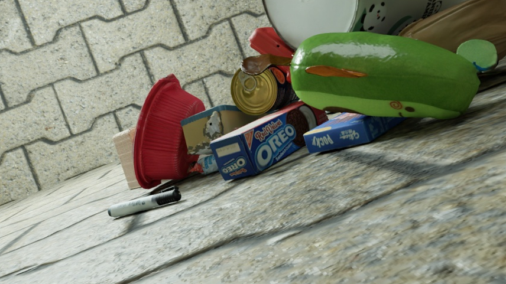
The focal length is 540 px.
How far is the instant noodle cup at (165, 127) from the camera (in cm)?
88.8
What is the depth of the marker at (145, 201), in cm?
71.1
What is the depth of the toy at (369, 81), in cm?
57.5
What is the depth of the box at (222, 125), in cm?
85.5
